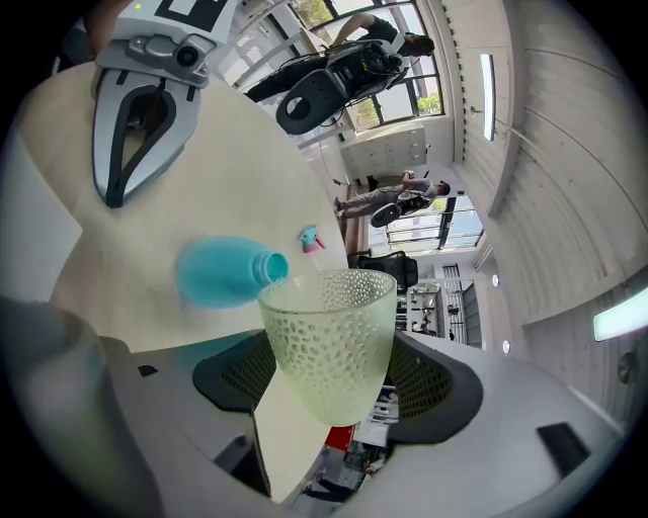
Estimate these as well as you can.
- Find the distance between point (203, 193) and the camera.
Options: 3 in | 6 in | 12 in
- 6 in
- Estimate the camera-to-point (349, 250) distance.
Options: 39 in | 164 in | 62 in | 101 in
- 101 in
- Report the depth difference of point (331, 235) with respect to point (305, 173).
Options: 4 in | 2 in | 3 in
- 4 in
